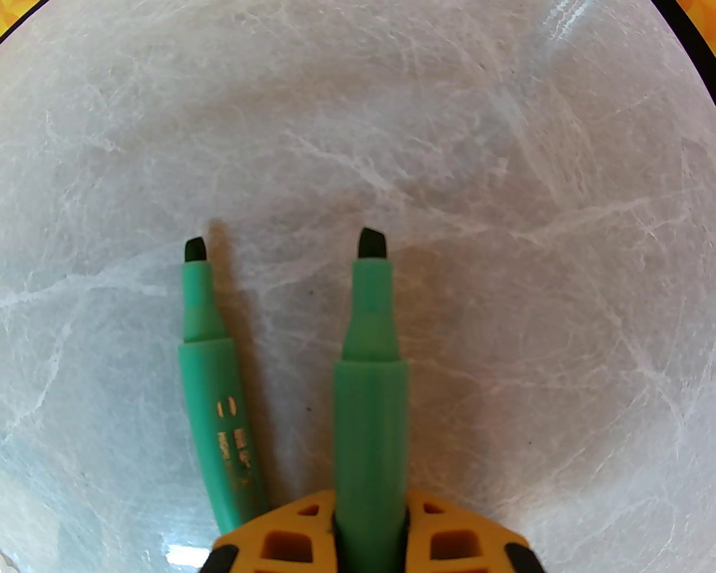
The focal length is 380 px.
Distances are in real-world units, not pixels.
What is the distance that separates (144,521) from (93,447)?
0.029m

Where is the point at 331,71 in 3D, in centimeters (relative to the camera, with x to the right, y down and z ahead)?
(-0.9, -7.2, 9.6)

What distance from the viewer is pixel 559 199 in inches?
3.78

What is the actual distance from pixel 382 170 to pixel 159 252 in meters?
0.066

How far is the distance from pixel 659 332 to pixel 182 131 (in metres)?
0.168

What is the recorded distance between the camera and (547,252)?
0.095 meters

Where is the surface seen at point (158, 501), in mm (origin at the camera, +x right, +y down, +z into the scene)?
(-64, 60, 92)

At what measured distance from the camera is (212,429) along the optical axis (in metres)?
0.082

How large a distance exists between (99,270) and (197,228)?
0.123ft

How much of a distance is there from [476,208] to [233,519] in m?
0.104

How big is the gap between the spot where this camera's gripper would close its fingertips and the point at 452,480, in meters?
0.023

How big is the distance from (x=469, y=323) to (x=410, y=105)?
0.064 metres

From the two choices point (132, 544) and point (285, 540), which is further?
point (132, 544)

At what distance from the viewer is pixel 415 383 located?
94 millimetres

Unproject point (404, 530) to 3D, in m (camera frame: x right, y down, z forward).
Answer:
(0.009, 0.048, 0.072)

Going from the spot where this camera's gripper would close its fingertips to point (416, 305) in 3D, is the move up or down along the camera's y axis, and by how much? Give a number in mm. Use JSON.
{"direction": "up", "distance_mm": 50}

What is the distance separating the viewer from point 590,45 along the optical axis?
99 mm

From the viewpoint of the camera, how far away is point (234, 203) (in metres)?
0.095

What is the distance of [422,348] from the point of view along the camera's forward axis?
0.094 metres

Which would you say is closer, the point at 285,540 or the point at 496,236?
the point at 285,540

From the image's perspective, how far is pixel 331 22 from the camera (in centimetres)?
9.7

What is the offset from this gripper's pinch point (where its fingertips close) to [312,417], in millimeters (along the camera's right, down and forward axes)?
(-15, -21, 4)

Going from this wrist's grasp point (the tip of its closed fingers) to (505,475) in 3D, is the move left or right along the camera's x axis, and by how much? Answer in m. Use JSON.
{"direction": "right", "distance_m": 0.038}

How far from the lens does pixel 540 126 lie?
0.317 feet
